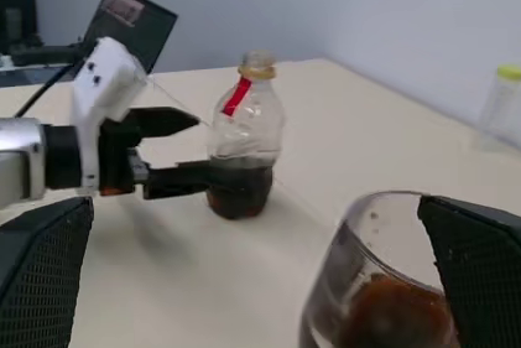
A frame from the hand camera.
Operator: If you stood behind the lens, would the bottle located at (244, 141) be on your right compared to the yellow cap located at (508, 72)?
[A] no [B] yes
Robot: [A]
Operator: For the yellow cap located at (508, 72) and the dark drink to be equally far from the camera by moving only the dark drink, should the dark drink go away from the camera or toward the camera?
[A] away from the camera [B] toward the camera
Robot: [A]
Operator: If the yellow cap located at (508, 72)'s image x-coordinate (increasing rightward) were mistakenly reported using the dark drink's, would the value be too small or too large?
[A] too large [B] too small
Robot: [B]
